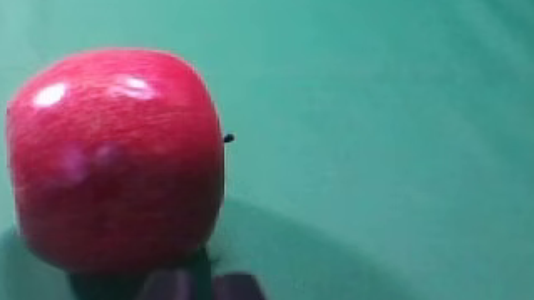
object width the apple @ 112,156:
2.6 inches
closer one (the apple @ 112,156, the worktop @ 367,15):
The apple
